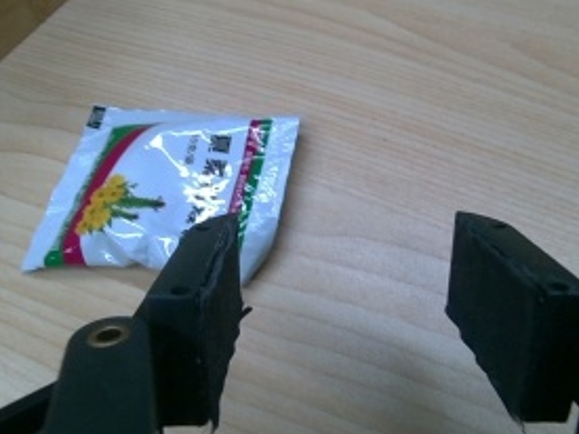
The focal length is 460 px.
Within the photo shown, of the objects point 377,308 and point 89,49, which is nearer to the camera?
point 377,308

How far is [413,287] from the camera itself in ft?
0.44

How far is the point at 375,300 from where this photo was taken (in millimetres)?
133

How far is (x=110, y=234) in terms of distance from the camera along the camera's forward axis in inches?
5.47

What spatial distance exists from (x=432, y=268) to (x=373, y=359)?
33 millimetres

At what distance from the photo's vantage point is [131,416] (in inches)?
2.00

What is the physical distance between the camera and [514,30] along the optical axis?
0.612 ft

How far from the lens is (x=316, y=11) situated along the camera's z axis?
0.668ft

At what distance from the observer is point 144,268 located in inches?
5.74

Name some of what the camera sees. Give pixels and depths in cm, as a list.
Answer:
- white foil sachet (167, 196): 14.5 cm

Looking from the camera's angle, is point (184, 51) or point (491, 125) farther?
point (184, 51)

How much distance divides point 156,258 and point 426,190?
0.290 ft

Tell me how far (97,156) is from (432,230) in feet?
0.38

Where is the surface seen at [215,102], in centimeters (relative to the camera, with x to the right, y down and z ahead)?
(-2.9, -4.5, 18.1)

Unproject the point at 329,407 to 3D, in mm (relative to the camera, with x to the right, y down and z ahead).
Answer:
(11, 50, 120)

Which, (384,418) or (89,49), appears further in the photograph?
(89,49)

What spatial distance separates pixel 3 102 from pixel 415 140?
166 mm

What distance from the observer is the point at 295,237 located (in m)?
0.15
